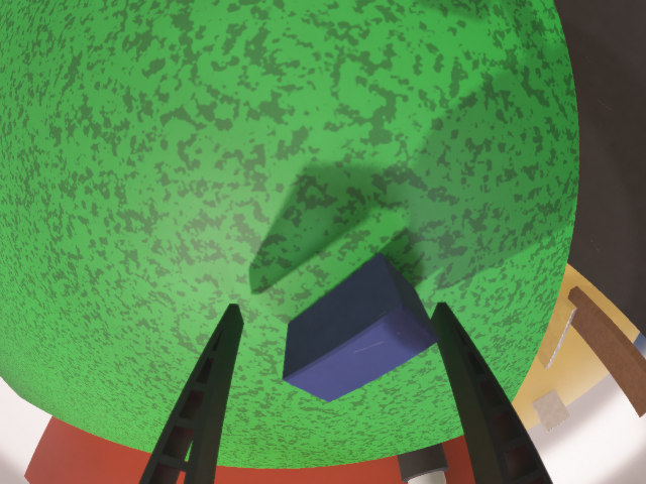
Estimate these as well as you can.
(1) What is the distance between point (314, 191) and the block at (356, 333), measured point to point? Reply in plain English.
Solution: The Euclidean distance from point (314, 191) to the block at (356, 333) measures 58 mm.
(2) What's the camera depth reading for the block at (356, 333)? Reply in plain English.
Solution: Looking through the camera, the block at (356, 333) is about 91 mm away.
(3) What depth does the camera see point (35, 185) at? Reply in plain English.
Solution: From where the picture was taken, point (35, 185) is about 91 mm away.
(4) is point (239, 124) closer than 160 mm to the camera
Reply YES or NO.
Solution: YES.
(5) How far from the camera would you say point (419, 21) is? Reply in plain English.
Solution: Point (419, 21) sits 72 mm from the camera.
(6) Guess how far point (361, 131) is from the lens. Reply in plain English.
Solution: Relative to the camera, point (361, 131) sits at a depth of 94 mm.
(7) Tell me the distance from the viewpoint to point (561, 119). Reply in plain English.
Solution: As far as I can tell, point (561, 119) is 86 mm from the camera.
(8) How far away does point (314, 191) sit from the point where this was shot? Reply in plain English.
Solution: The photo places point (314, 191) at a depth of 105 mm.
